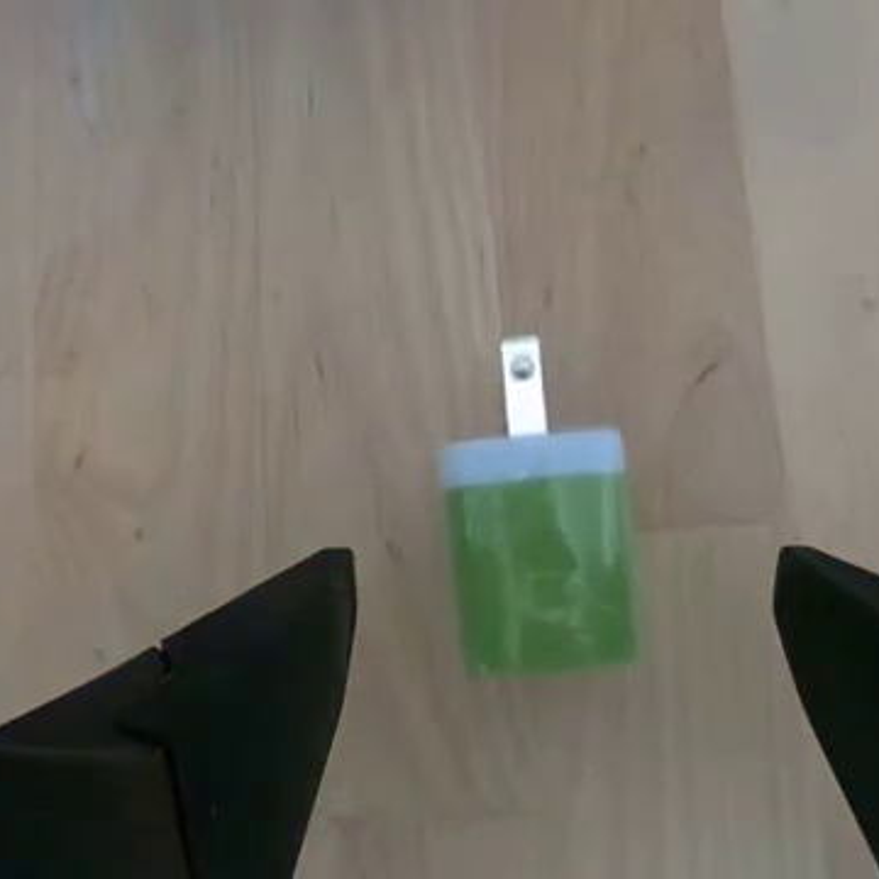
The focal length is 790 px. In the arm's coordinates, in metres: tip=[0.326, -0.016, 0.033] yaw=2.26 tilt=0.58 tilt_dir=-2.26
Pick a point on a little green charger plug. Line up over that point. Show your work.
Little green charger plug: at (545, 550)
Spot straight below the gripper: (562, 577)
Error right in the picture: about -0.002 m
Error up in the picture: about 0.004 m
Picture right, in the arm's axes = (cos(yaw), sin(yaw)) = (cos(2.26), sin(2.26)) = (-0.636, 0.772)
Picture up, in the arm's axes = (-sin(yaw), cos(yaw)) = (-0.772, -0.636)
Move = error right * picture right + error up * picture up = -0.002 * (-0.636, 0.772) + 0.004 * (-0.772, -0.636) = (-0.002, -0.004) m
Goal = tip + move = (0.326, -0.016) + (-0.002, -0.004) = (0.324, -0.020) m
Distance to move = sqrt((-0.002)^2 + (-0.004)^2) = 0.004 m
Lined up already (within 0.02 m)? 0.004 < 0.02, so yes
